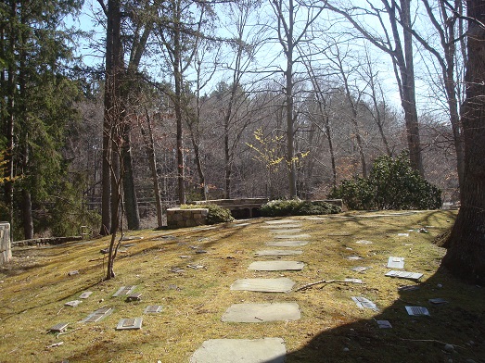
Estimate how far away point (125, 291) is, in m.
3.75
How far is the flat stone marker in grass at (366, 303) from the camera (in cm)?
330.8
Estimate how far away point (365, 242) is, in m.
5.66
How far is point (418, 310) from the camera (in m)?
3.19
